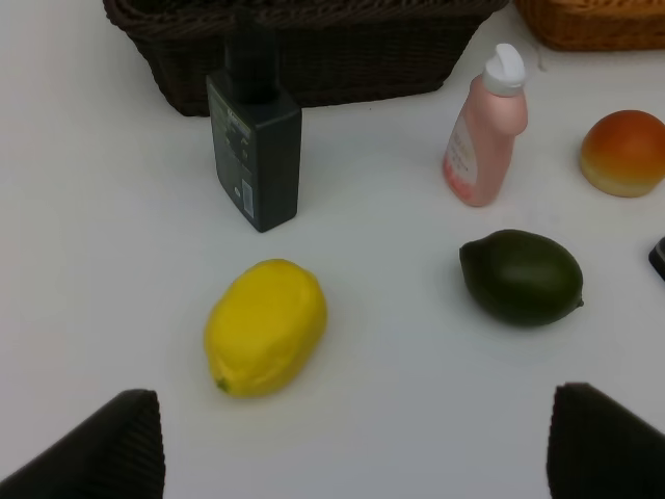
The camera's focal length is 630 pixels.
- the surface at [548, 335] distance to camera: 418 millimeters
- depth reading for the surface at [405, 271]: 445 millimeters
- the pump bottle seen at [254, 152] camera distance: 392 millimeters
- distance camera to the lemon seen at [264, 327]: 356 millimeters
